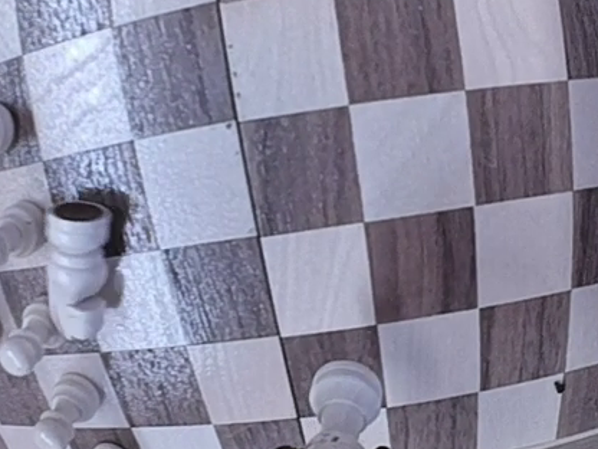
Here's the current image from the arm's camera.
[request] Depth reading at point [350, 323] in centimetres? Reply in plain English.
[reply] From where the picture was taken, point [350, 323] is about 13 cm away.
[request] Camera distance of point [308, 251] in centimetres? Reply in plain English.
[reply] Looking through the camera, point [308, 251] is about 13 cm away.
[request] How far is point [558, 295] from me, looking through this camera in centimetres? Reply in plain English.
[reply] In this image, the depth of point [558, 295] is roughly 13 cm.
[request] Going by depth from the camera, is point [128, 337] the nearer one relative to point [545, 69]? Write 1 for yes and 0 for no.
[reply] 0
